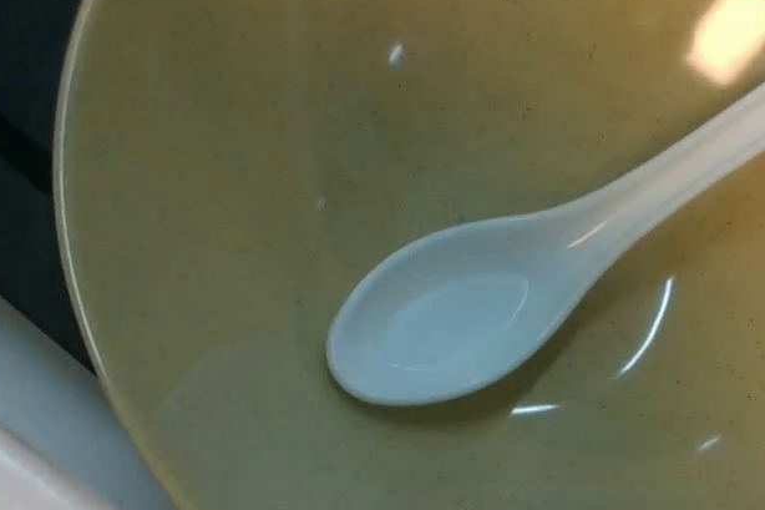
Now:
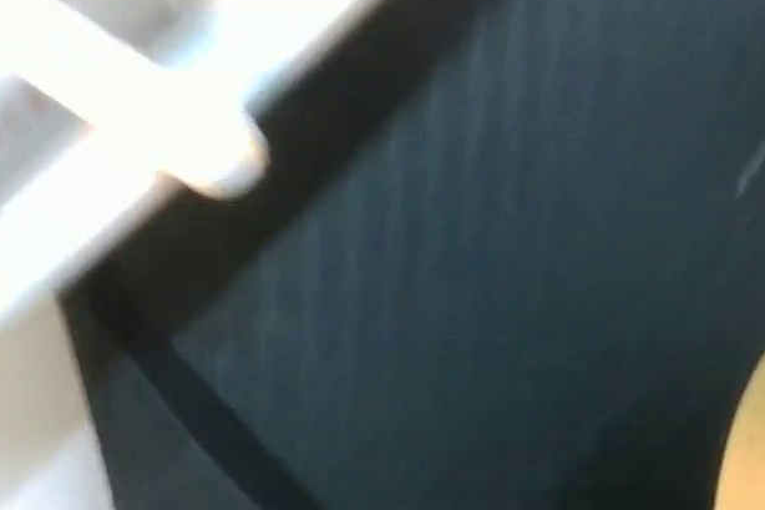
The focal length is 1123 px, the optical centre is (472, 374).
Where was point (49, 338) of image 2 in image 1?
out of view
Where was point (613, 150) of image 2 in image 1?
out of view
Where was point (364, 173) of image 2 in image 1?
out of view
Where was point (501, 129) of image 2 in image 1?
out of view
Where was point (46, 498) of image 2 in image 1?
out of view
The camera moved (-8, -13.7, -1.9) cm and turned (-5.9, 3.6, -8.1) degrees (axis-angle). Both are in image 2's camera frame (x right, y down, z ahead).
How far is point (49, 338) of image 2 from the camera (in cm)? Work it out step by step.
In image 1: out of view, so can't triangulate
Depth by eye: about 29.5 cm
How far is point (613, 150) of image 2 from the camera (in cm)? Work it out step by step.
In image 1: out of view, so can't triangulate
Depth by eye: about 33.5 cm
